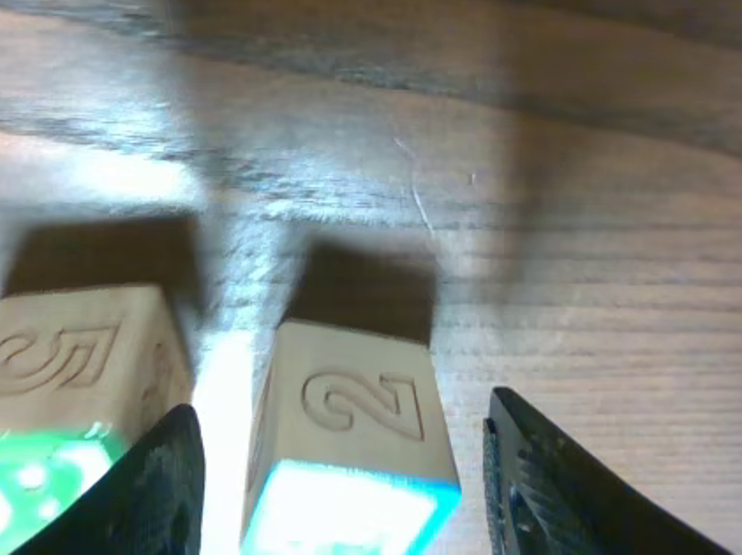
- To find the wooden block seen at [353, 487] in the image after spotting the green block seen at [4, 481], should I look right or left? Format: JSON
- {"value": "right"}
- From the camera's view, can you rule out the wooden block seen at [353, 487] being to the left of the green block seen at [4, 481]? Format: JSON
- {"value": "yes"}
